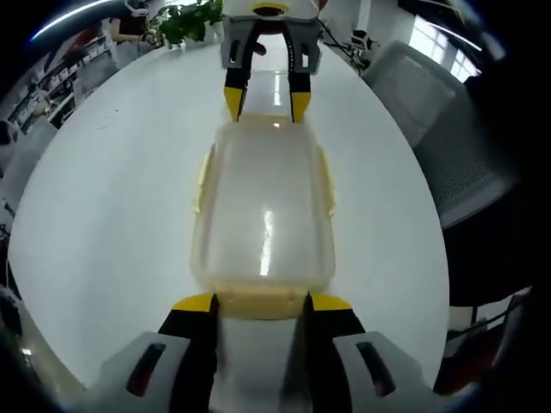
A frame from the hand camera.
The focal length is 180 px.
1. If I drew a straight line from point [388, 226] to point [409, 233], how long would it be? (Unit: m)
~0.028 m
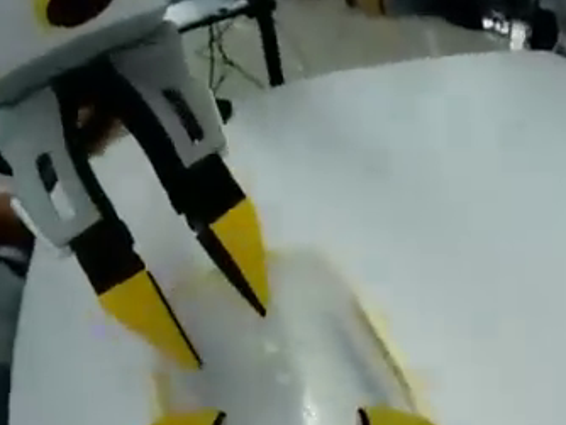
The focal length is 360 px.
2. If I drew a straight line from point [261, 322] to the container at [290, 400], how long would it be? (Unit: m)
~0.065 m
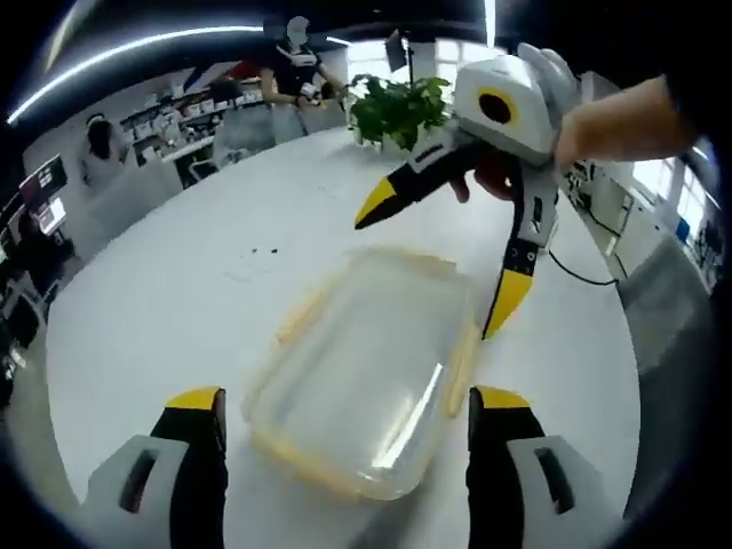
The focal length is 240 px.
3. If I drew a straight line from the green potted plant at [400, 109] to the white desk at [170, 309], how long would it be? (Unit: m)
~0.696 m
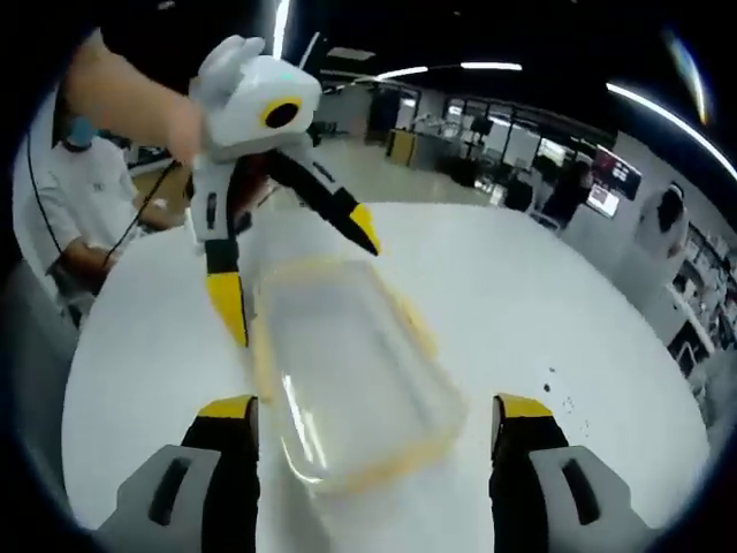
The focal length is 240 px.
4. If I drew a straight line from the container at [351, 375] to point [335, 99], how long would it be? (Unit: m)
~5.638 m
